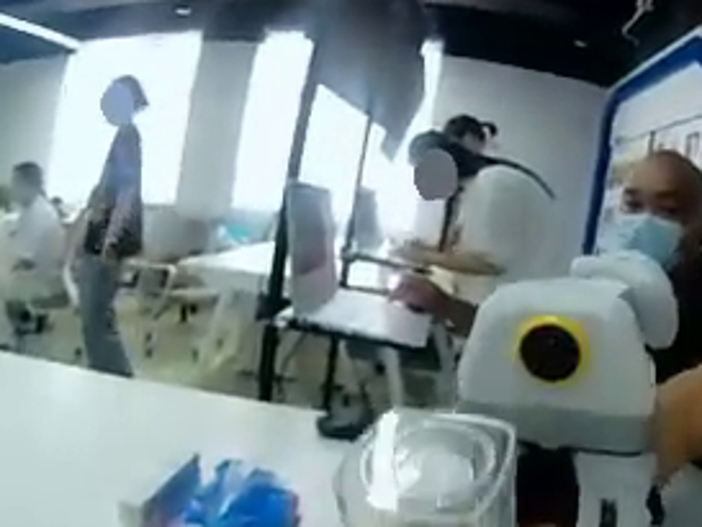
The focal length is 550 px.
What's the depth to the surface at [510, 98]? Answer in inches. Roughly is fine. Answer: 174
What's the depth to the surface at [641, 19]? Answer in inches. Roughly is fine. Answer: 135
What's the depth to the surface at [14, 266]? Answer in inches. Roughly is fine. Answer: 108
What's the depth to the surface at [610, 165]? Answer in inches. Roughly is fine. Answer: 161
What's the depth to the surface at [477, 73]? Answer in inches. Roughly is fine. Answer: 175
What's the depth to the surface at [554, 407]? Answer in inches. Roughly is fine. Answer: 7
